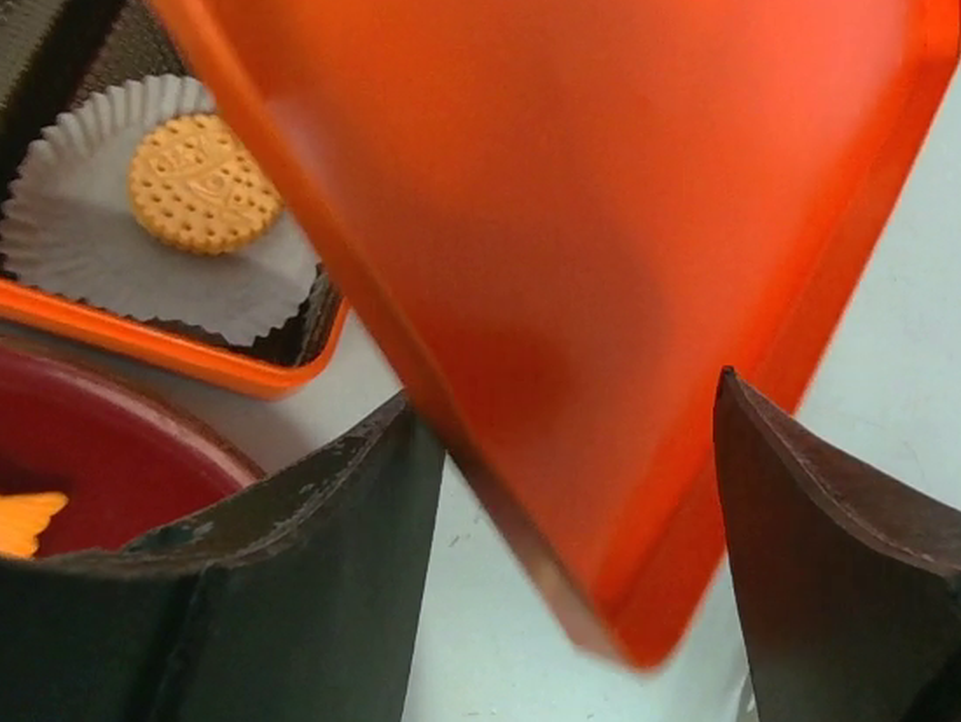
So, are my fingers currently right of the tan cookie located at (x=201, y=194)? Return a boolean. true
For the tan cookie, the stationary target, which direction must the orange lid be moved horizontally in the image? left
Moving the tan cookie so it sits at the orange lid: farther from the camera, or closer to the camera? closer
